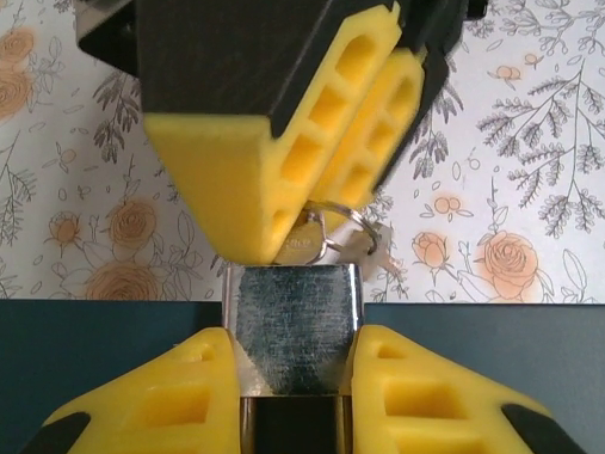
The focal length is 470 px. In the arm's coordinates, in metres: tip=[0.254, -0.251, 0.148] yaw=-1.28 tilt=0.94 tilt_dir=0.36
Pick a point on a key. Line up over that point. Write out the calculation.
Key: at (303, 247)
Spot straight below the gripper: (294, 356)
Gap right in the picture ≈ 0.002 m
Gap up in the picture ≈ 0.023 m
Picture right, in the arm's axes = (cos(yaw), sin(yaw)) = (cos(-1.28), sin(-1.28)) = (0.287, -0.958)
Picture up, in the arm's axes = (-sin(yaw), cos(yaw)) = (0.958, 0.287)
Move = gap right * picture right + gap up * picture up = 0.002 * (0.287, -0.958) + 0.023 * (0.958, 0.287) = (0.023, 0.005) m
New position = tip + move = (0.254, -0.251) + (0.023, 0.005) = (0.277, -0.246) m
Length of the move = sqrt(0.023^2 + 0.005^2) = 0.024 m
Lined up before moving (within 0.02 m)? 0.024 >= 0.02, so no
